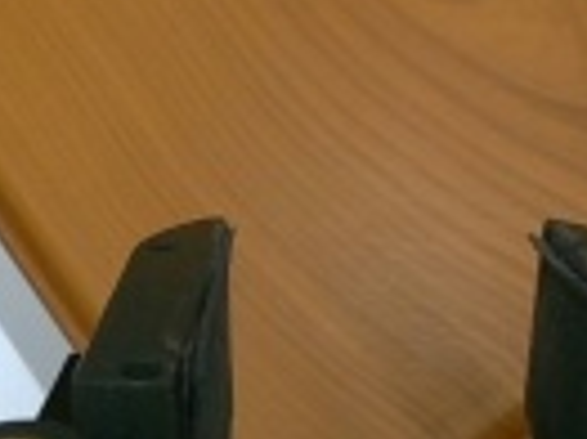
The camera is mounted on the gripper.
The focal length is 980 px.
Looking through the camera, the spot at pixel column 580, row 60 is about 21.8 centimetres away.
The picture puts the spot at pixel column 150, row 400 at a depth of 7.3 centimetres.
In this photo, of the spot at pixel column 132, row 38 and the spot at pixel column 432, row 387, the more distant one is the spot at pixel column 132, row 38.
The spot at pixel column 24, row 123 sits 20.5 centimetres from the camera.
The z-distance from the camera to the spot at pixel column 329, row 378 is 17.9 centimetres.
